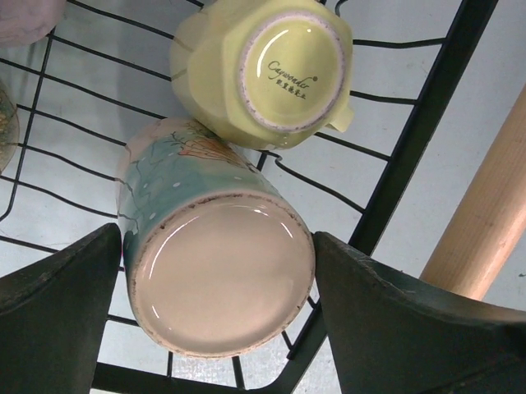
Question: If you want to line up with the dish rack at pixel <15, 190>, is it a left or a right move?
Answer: left

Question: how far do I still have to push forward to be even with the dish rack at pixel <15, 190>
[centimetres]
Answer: roughly 9.9 centimetres

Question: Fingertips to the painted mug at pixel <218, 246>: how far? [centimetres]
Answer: roughly 2.3 centimetres

